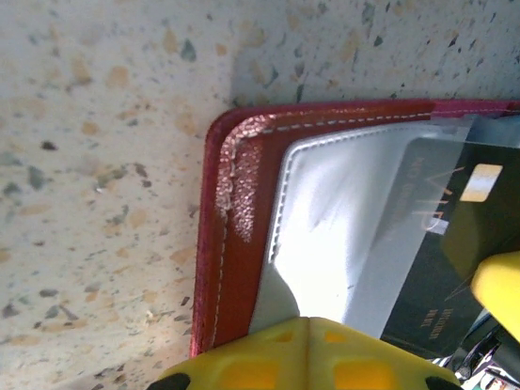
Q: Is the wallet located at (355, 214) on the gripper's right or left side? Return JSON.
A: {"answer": "right"}
